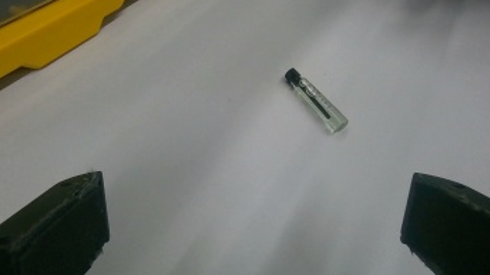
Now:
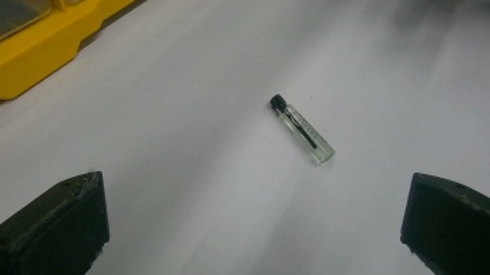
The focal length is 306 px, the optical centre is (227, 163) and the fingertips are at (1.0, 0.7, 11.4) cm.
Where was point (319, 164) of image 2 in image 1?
[333, 133]
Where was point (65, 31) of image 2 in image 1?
[90, 6]
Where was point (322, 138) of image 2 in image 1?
[335, 108]
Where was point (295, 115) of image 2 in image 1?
[309, 87]
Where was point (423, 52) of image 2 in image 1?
[434, 32]
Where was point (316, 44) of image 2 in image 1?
[329, 24]
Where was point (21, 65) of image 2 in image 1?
[49, 36]
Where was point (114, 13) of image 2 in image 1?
out of view
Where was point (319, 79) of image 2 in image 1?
[332, 56]
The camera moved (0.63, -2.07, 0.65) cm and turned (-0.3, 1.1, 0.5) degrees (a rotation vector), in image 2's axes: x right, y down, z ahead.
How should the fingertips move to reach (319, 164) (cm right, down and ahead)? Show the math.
Same point in image 1: (333, 133)
Lens distortion: small
Without the rotation = (333, 133) rotated by (0.3, -1.1, -0.5) degrees = (326, 131)
Disparity in y = 131 - 164 = -33 px
Pixels from centre = 131 - 163 = -32 px
Depth = (focal length * move down - pixels from centre * move ahead) / disparity = (306 * (-2.07) - (-32) * 0.65) / (-33) = (-633.42 - (-20.8)) / (-33) = -612.62 / (-33) = 18.6 cm
Right of the camera = (x - centre x) * depth / focal length = (319 - 227) * 18.6 / 306 = 5.6 cm
Down from the camera = (y - centre y) * depth / focal length = (164 - 163) * 18.6 / 306 = 0.1 cm
Offset = (right, down, depth) - fingertips = (5.6, 0.1, 18.6) - (1.0, 0.7, 11.4) = (4.6, -0.6, 7.2) cm
Between the fingers? no
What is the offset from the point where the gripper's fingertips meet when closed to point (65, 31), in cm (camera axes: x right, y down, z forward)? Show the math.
Same point in image 1: (90, 6)
Lens distortion: small
Without the rotation = (90, 6) rotated by (0.3, -1.1, -0.5) degrees = (81, 4)
Disparity in y = 4 - 31 = -27 px
Pixels from centre = 4 - 163 = -159 px
Depth = (focal length * move down - pixels from centre * move ahead) / disparity = (306 * (-2.07) - (-159) * 0.65) / (-27) = (-633.42 - (-103.35)) / (-27) = -530.07 / (-27) = 19.6 cm
Right of the camera = (x - centre x) * depth / focal length = (65 - 227) * 19.6 / 306 = -10.4 cm
Down from the camera = (y - centre y) * depth / focal length = (31 - 163) * 19.6 / 306 = -8.5 cm
Offset = (right, down, depth) - fingertips = (-10.4, -8.5, 19.6) - (1.0, 0.7, 11.4) = (-11.4, -9.2, 8.2) cm
Between the fingers? no
